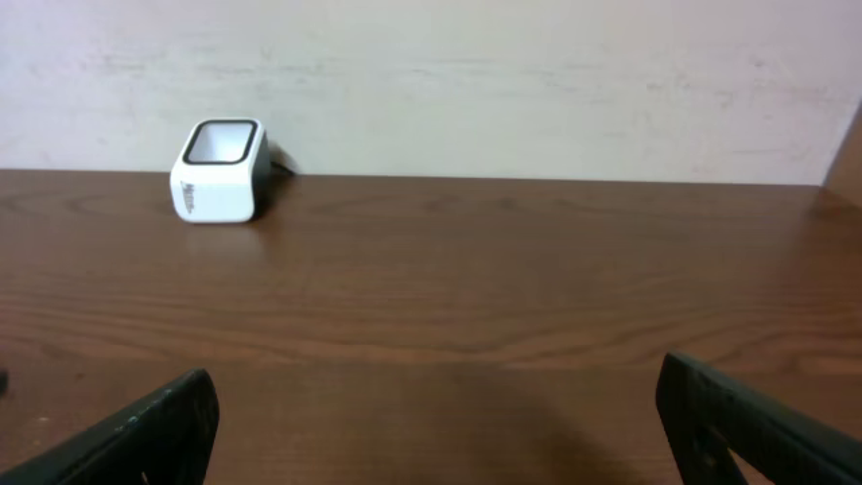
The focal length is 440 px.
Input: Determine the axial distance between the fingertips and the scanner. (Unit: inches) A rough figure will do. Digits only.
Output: 15
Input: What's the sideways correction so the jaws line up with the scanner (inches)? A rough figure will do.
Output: 9 to the left
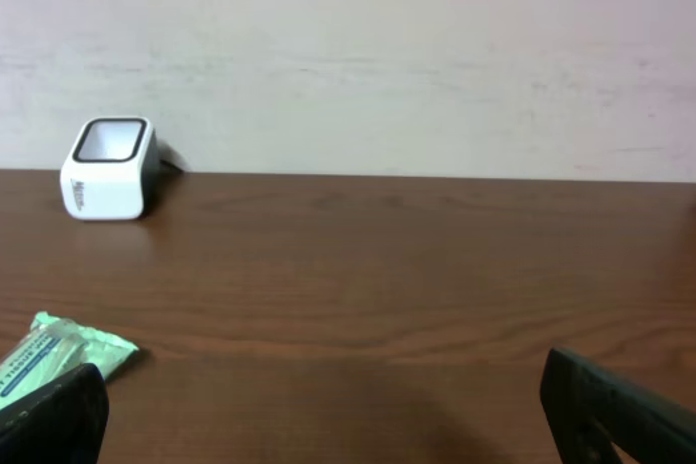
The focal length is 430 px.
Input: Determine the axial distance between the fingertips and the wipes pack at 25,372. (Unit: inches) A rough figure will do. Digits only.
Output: 5
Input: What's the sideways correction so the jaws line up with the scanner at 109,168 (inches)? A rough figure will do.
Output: 9 to the left
